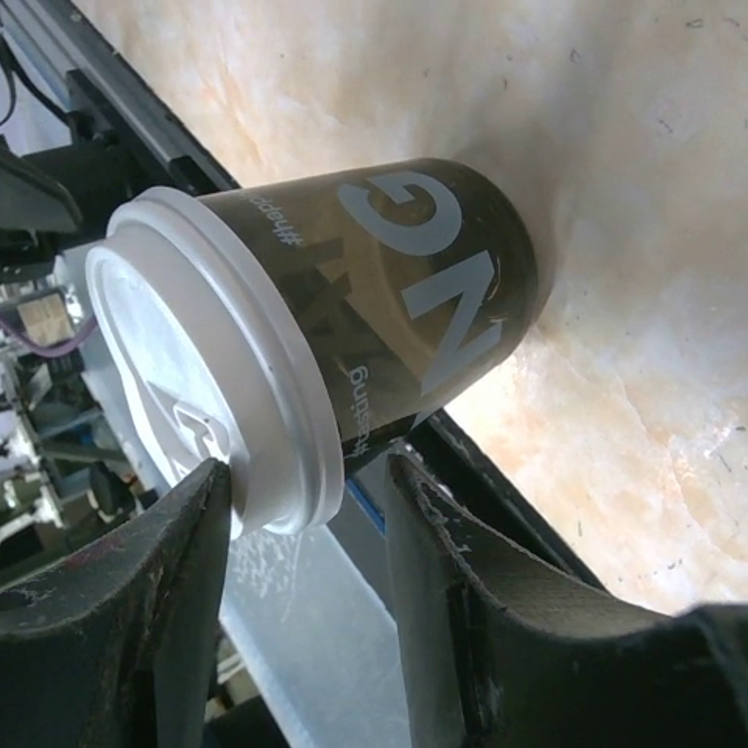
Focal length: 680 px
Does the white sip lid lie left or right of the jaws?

Left.

